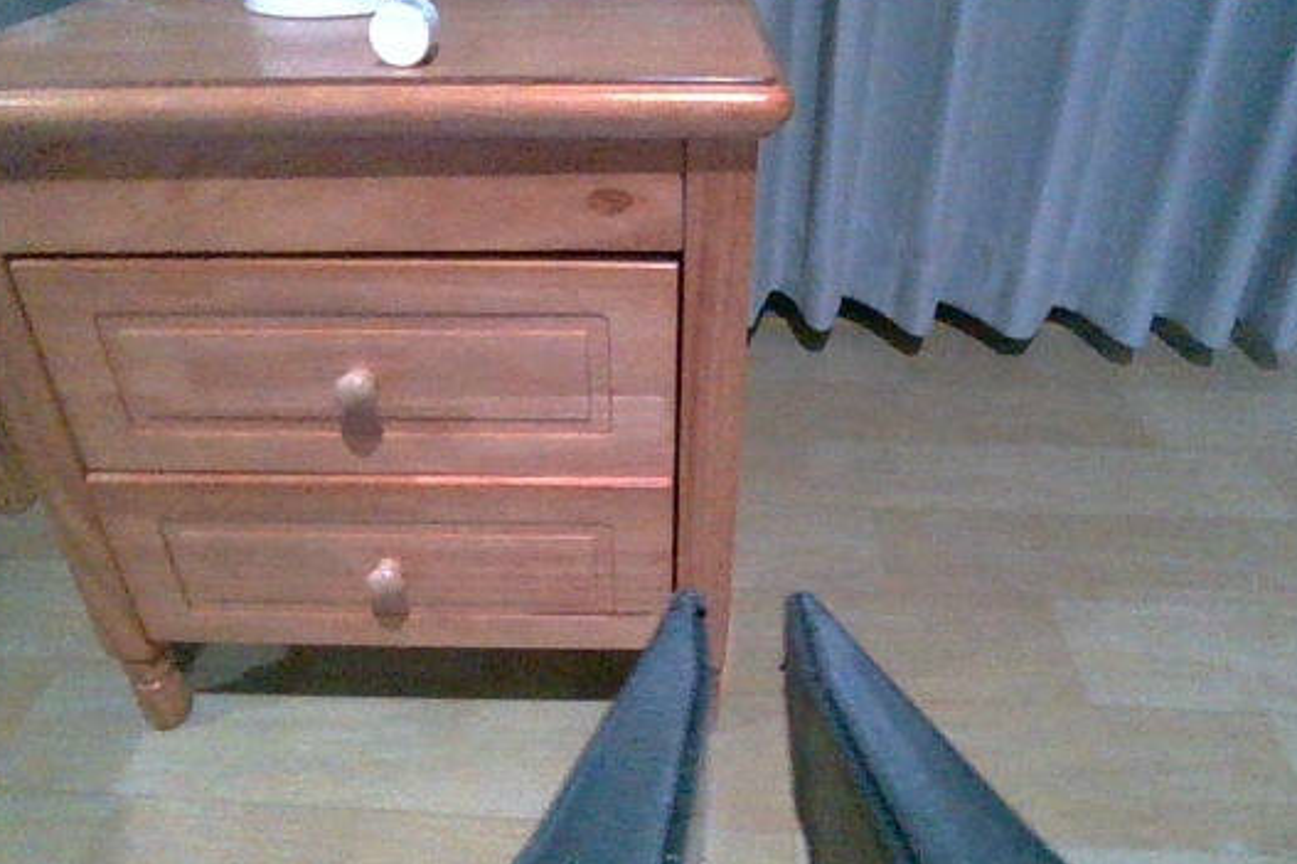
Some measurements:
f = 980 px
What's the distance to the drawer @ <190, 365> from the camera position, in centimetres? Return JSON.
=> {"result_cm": 58.9}
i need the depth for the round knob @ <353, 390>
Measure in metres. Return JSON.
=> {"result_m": 0.587}
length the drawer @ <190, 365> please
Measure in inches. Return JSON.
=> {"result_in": 15.0}
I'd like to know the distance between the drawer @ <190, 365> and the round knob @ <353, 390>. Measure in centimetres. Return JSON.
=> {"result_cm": 10.1}
